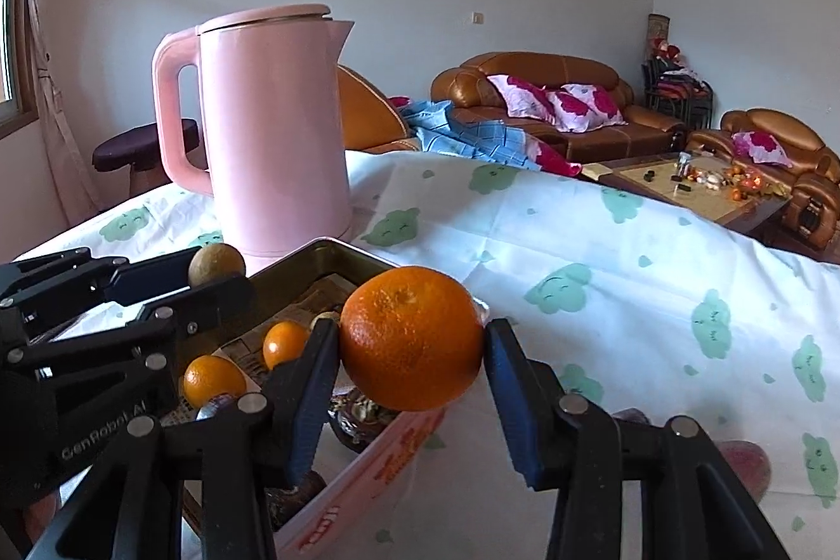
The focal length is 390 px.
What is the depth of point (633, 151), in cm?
242.9
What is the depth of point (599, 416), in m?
0.067
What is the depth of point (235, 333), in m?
0.254
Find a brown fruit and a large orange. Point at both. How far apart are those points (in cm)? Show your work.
Brown fruit: pixel (216, 262), depth ≈ 15.8 cm
Large orange: pixel (412, 346), depth ≈ 10.3 cm
Difference in the image plane ≈ 8.8 cm
Depth difference = 15.8 − 10.3 = 5.5 cm
Total distance = √(difference in the image plane² + depth difference²) = √(8.8² + 5.5²) = 10.4 cm
